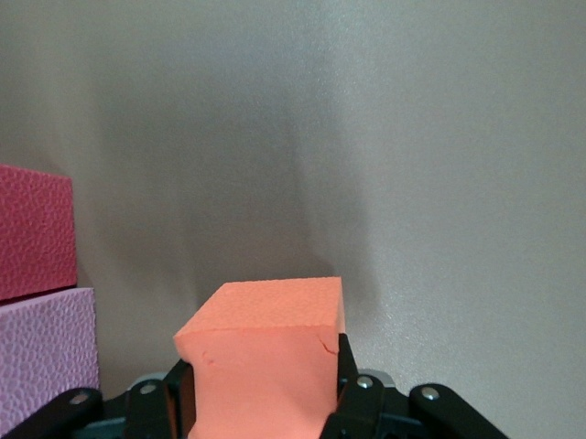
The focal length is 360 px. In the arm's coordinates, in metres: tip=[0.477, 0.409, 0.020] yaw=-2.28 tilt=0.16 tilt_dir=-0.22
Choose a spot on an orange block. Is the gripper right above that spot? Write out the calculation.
Orange block: at (259, 345)
Going straight down, the gripper lands at: (271, 349)
Error right in the image ≈ 0.001 m
Error up in the image ≈ 0.016 m
Image right, in the arm's axes = (cos(yaw), sin(yaw)) = (cos(-2.28), sin(-2.28)) = (-0.651, -0.759)
Image up, in the arm's axes = (-sin(yaw), cos(yaw)) = (0.759, -0.651)
Move = error right · image right + error up · image up = 0.001 · (-0.651, -0.759) + 0.016 · (0.759, -0.651) = (0.011, -0.011) m
Target = tip + move = (0.477, 0.409) + (0.011, -0.011) = (0.488, 0.398) m
Length of the move = √(0.011² + (-0.011)²) = 0.016 m
Lined up (within 0.02 m)? 0.016 < 0.02, so yes
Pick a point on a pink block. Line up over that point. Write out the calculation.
Pink block: at (37, 237)
Going straight down, the gripper lands at: (271, 349)
Error right in the image ≈ -0.114 m
Error up in the image ≈ 0.053 m
Image right, in the arm's axes = (cos(yaw), sin(yaw)) = (cos(-2.28), sin(-2.28)) = (-0.651, -0.759)
Image up, in the arm's axes = (-sin(yaw), cos(yaw)) = (0.759, -0.651)
Move = error right · image right + error up · image up = -0.114 · (-0.651, -0.759) + 0.053 · (0.759, -0.651) = (0.114, 0.052) m
Target = tip + move = (0.477, 0.409) + (0.114, 0.052) = (0.591, 0.461) m
Length of the move = √(0.114² + 0.052²) = 0.125 m
Lined up already (within 0.02 m)? 0.125 ≥ 0.02, so no
